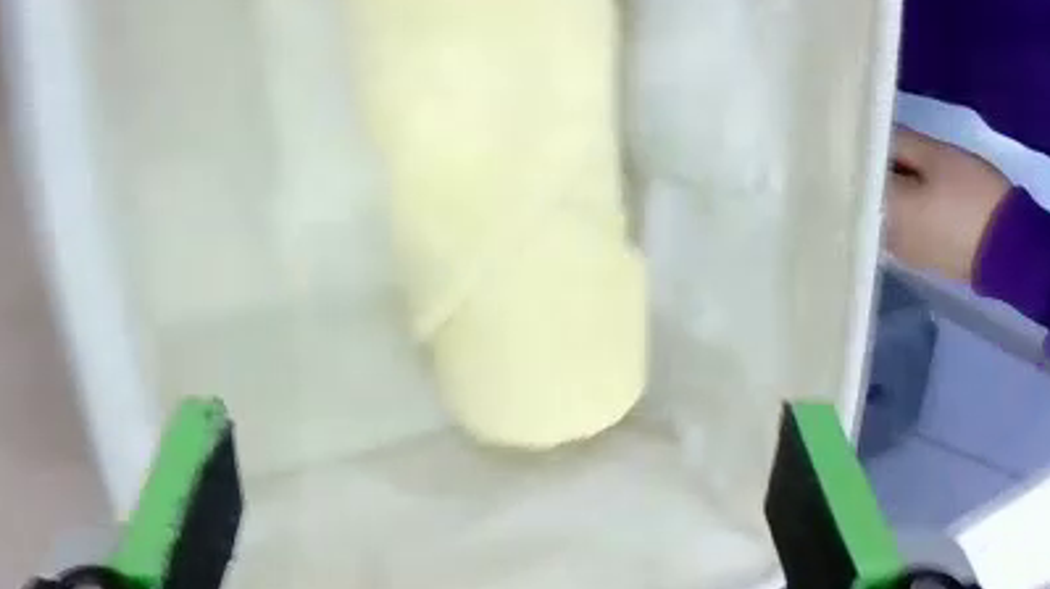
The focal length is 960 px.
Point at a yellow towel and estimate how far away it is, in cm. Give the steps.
Position in the image: (496, 98)
Edge pixels: (368, 119), (618, 88)
Span in the image = √((618 − 368)² + (119 − 88)²) = 252 px
Real span ≈ 7.7 cm
Distance from the camera = focal length × real span ÷ span in the image = 960 × 7.7 ÷ 252 = 29.3 cm
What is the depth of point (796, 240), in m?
0.32
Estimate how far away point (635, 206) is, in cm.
37.0
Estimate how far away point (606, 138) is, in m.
0.30
